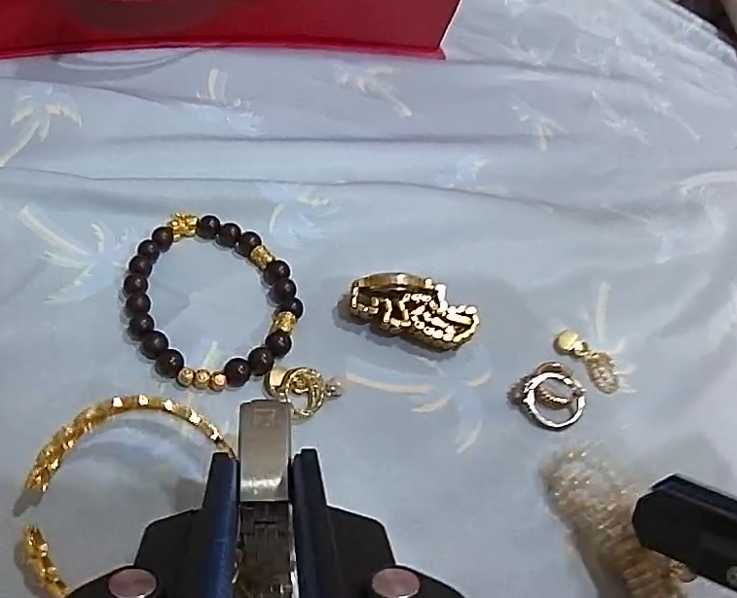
**Question:** Under 0.07 m from the camera, the small gold pendant at [308, 388]? Reply YES or NO.
**Answer:** NO

